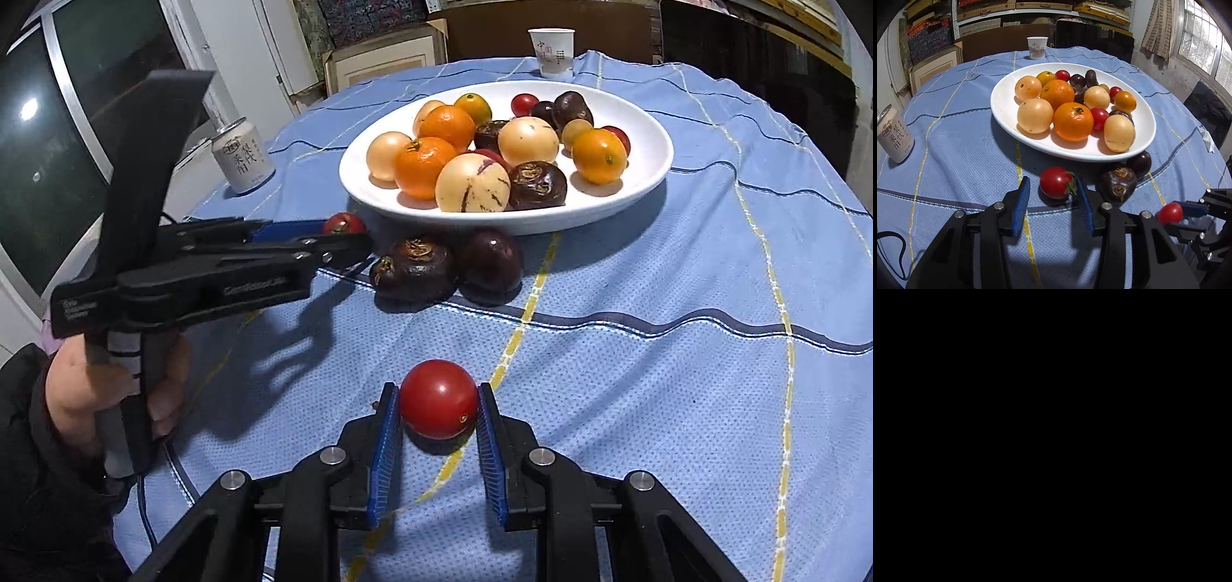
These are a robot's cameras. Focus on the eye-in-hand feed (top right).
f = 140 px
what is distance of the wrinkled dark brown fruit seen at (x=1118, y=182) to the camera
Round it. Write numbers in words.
Eleven centimetres
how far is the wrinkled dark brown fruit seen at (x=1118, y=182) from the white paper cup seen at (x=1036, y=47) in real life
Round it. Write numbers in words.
Forty-six centimetres
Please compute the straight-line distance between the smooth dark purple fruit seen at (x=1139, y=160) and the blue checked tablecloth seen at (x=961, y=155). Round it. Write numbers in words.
Twenty-one centimetres
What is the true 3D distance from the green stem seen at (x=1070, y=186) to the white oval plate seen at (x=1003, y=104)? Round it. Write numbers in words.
Fourteen centimetres
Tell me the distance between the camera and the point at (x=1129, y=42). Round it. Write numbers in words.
One hundred eight centimetres
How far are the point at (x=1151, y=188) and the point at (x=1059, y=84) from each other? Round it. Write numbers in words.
Seventeen centimetres
